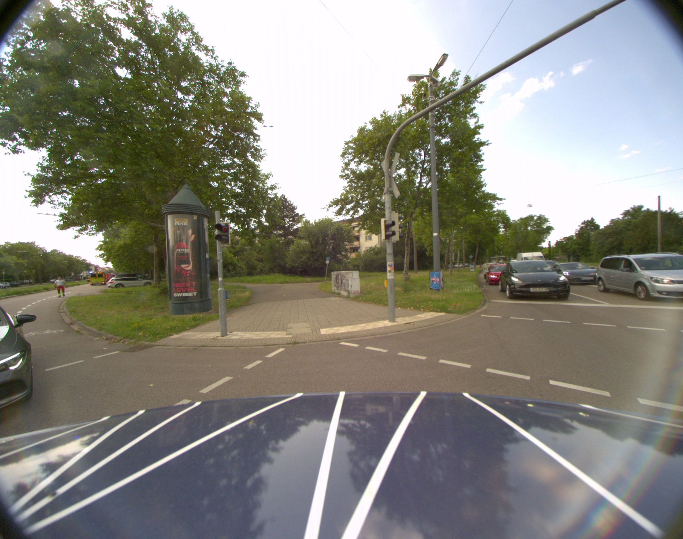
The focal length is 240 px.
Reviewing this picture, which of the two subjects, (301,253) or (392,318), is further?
(301,253)

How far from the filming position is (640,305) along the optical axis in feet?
26.7

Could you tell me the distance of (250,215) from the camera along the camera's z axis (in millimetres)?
15981

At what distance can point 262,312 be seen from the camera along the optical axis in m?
10.6

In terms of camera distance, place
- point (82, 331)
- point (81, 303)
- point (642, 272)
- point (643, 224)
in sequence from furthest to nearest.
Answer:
1. point (643, 224)
2. point (81, 303)
3. point (642, 272)
4. point (82, 331)

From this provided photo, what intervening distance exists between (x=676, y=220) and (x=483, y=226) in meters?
32.8

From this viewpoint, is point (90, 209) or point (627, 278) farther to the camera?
point (90, 209)

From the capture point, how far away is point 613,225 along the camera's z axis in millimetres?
50396

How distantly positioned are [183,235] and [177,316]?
320cm

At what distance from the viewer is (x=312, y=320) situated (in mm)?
8281

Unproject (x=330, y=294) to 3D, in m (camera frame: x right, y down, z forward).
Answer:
(-0.82, 1.43, 15.67)

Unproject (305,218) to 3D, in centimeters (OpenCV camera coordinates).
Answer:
(-498, -710, 3170)

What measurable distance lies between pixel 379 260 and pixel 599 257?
59909mm

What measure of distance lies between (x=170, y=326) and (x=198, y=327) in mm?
883

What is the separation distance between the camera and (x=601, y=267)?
10928 millimetres

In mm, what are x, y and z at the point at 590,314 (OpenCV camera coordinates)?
(7479, 1281, 7234)

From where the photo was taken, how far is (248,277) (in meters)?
36.9

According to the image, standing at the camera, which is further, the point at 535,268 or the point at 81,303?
the point at 81,303

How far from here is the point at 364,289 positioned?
52.9 feet

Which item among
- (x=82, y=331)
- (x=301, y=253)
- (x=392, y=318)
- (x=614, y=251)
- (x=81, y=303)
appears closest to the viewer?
(x=392, y=318)

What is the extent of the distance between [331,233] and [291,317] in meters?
26.9

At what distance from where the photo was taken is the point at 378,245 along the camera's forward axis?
181ft

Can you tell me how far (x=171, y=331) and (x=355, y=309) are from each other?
20.7ft
